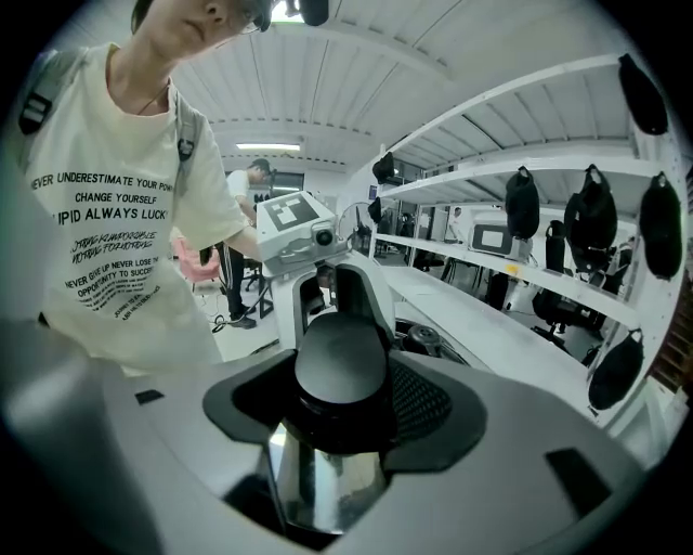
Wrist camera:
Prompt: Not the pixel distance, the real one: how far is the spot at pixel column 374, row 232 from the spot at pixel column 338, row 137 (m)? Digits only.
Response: 2.29

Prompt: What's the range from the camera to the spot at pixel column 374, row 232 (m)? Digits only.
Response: 1.73

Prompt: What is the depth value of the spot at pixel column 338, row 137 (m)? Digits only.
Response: 2.55

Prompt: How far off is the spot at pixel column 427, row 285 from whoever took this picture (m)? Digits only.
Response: 1.35

